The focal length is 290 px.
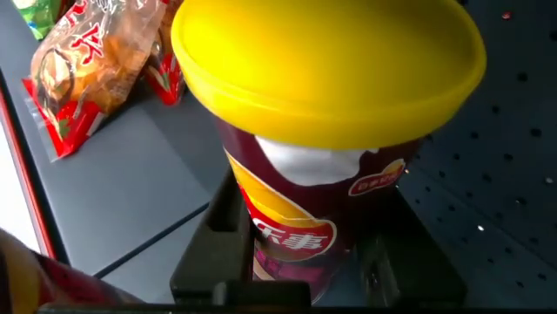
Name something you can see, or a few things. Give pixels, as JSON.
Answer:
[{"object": "can", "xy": [322, 131]}]

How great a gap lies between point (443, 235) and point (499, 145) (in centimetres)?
11.9

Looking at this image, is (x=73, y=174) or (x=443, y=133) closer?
(x=443, y=133)

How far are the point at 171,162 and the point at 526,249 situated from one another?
0.34 metres

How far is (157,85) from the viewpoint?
374mm

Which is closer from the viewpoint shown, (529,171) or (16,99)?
(529,171)

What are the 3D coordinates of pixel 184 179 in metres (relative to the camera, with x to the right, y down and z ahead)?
(-0.102, 0.024, 0.316)

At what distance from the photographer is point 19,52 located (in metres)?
0.45

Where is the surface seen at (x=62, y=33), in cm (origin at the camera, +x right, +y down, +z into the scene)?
(-24.8, -14.2, 33.0)

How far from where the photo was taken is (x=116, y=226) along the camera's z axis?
0.916ft

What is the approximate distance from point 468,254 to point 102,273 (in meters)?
0.34

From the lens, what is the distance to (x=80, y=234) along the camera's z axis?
273mm

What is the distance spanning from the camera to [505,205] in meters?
0.22

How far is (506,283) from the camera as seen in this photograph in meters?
0.25

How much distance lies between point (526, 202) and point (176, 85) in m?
0.37

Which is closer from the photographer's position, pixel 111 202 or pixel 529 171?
pixel 529 171

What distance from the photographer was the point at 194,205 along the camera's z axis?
0.970 feet

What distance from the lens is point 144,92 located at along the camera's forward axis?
1.315 feet
